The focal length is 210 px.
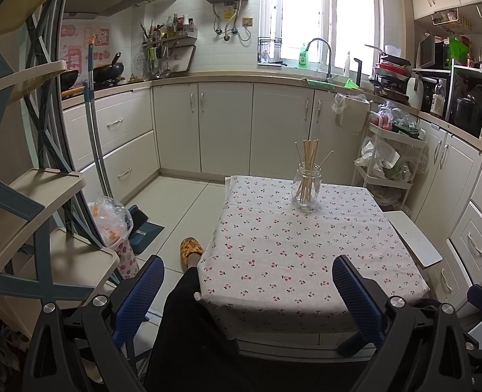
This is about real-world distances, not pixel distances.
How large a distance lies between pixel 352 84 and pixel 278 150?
0.696 m

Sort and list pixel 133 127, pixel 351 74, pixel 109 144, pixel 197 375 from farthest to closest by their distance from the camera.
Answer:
1. pixel 351 74
2. pixel 133 127
3. pixel 109 144
4. pixel 197 375

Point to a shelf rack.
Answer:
(27, 198)

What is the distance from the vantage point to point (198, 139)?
1456 millimetres

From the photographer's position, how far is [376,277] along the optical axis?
0.376m

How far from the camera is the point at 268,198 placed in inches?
25.66

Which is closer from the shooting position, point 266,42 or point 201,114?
point 201,114

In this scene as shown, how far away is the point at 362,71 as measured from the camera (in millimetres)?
1410

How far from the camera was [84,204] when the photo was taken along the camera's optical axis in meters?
0.447

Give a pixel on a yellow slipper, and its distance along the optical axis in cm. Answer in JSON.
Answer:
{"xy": [191, 249], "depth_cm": 95.3}

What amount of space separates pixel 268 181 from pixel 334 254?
0.376 m

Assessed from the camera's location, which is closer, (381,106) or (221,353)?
(221,353)

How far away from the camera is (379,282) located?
36.1cm

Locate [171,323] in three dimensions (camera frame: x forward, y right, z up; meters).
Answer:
(0.313, -0.127, -0.229)

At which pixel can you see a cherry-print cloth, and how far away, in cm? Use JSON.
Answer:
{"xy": [303, 249], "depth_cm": 46.8}

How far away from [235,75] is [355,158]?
0.934m

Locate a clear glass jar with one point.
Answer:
[306, 189]

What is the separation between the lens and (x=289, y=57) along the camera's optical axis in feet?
5.057

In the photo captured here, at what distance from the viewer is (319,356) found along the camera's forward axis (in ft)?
1.817

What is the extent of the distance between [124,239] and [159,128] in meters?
1.037

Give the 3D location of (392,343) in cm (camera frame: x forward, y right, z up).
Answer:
(4.2, 4.9, -4.8)
